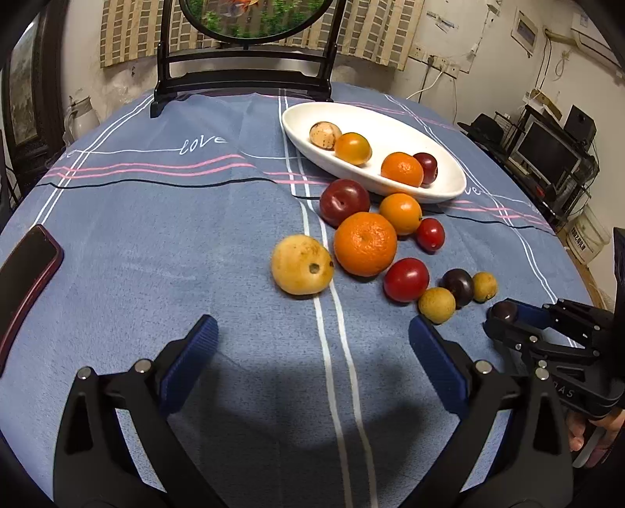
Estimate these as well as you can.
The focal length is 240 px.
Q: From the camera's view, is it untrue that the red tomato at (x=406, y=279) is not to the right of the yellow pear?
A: yes
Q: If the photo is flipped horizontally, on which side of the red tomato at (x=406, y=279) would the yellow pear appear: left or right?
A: right
